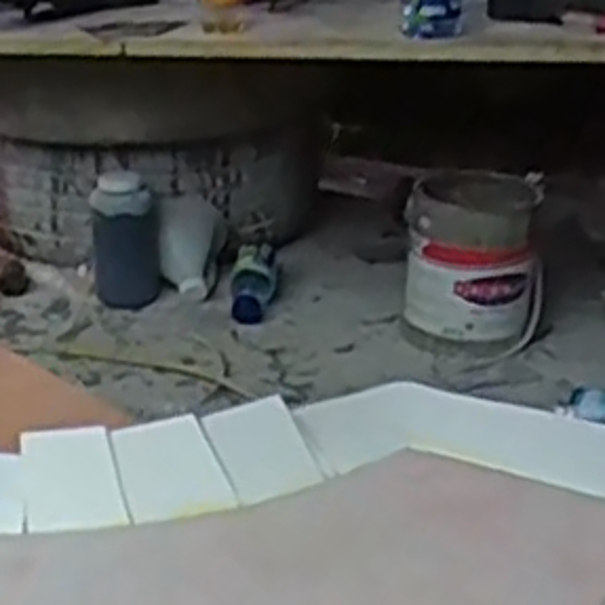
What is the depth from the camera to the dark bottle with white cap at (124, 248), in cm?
178.3
